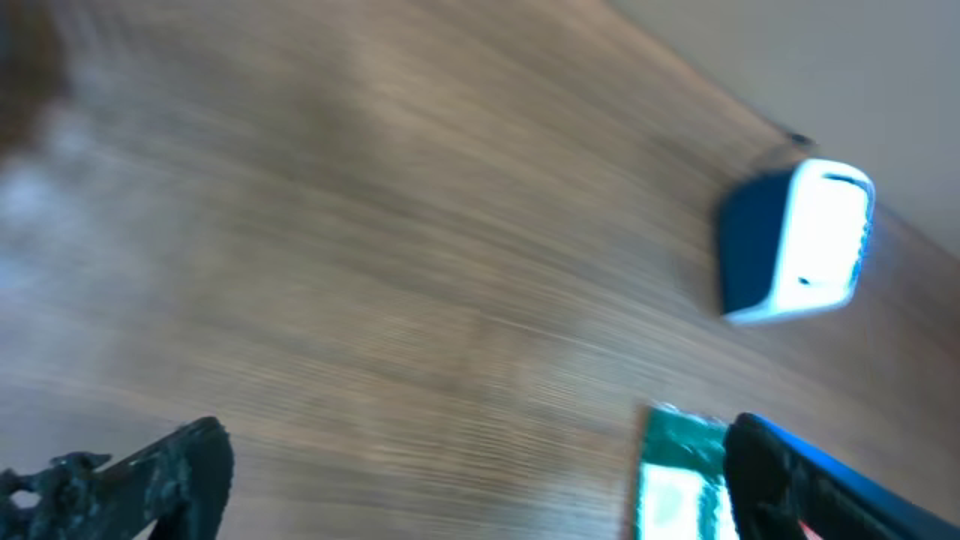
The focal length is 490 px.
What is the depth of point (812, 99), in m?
0.45
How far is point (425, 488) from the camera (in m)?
0.28
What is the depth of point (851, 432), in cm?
46.9
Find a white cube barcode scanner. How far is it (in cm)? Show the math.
Pixel: (795, 218)
Edges: (718, 246), (868, 234)
Span in the image = √((868 - 718)² + (246 - 234)²) = 150 px
True span ≈ 11.4 cm
Distance = focal length × true span / span in the image = 490 × 11.4 / 150 = 37.2 cm
